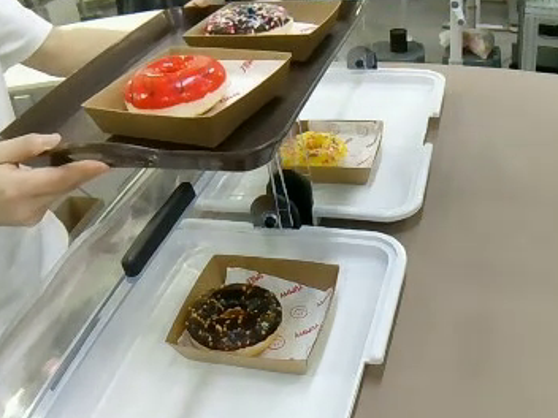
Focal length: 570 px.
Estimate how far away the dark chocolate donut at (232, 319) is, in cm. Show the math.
True size ≈ 8.8 cm
Edge pixels: (189, 317), (281, 317)
Apparent size = 281 - 189 = 92 px
Depth = focal length × true size / apparent size = 570 × 8.8 / 92 = 54.5 cm
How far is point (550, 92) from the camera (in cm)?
94.7
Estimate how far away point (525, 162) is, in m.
0.774
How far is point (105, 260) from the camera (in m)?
0.365
